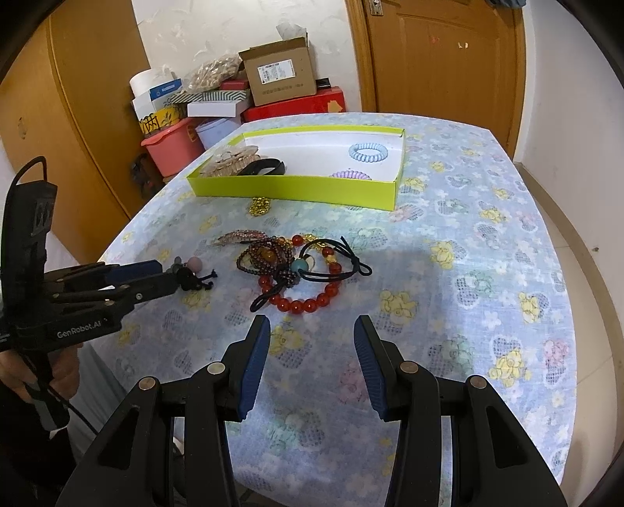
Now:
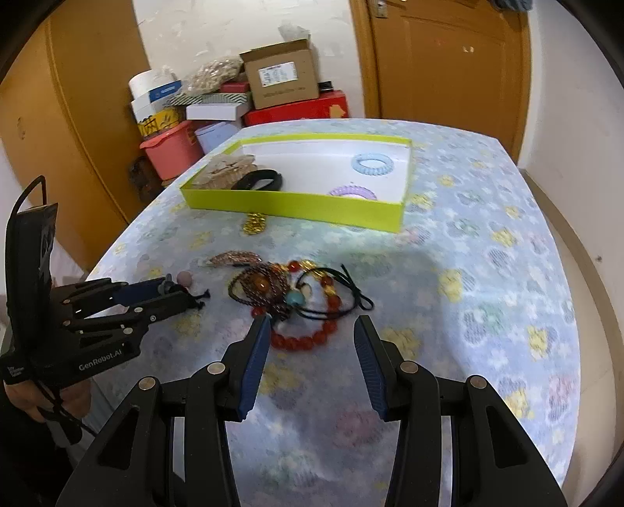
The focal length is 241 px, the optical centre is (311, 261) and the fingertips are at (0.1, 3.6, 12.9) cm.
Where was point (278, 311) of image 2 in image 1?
[284, 277]
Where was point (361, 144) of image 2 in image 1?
[358, 135]
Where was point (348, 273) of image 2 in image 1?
[348, 244]
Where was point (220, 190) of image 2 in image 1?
[226, 176]
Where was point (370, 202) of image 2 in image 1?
[367, 182]
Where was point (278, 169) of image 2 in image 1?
[280, 158]
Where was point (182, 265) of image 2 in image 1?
[191, 246]
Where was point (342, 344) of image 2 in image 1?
[343, 306]
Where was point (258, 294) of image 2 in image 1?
[266, 263]
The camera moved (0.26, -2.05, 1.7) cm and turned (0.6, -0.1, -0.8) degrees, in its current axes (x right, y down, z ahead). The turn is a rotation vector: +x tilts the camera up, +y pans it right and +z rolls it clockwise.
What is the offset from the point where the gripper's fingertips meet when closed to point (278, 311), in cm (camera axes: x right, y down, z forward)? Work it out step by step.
Match in image 1: (284, 277)
Lens distortion: small
With the camera's turn undone = (284, 277) rotated by (-0.6, 0.1, 0.8) degrees = (284, 279)
Shift in y = 279 - 311 = -32 px
Pixels from centre = 279 - 261 = 18 px
Depth = (focal length * move down - pixels from centre * move ahead) / shift = (241 * (-2.05) - 18 * 1.7) / (-32) = (-494.05 - 30.6) / (-32) = -524.65 / (-32) = 16.4 cm
Right of the camera = (x - centre x) * depth / focal length = (278 - 311) * 16.4 / 241 = -2.2 cm
Down from the camera = (y - centre y) * depth / focal length = (311 - 261) * 16.4 / 241 = 3.4 cm
Offset = (right, down, depth) - fingertips = (-2.2, 3.4, 16.4) - (0.1, 3.6, 12.9) = (-2.3, -0.2, 3.5) cm
Between the fingers? no
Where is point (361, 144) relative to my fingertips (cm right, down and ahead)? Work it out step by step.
Match in image 1: (358, 135)
Lens distortion: too large to triangulate
Depth by eye ≈ 29.3 cm
Right of the camera ≈ 6.9 cm
Down from the camera ≈ -15.9 cm
Offset = (right, down, depth) - fingertips = (6.9, -15.9, 29.3) - (0.1, 3.6, 12.9) = (6.8, -19.5, 16.4) cm
Between the fingers? no
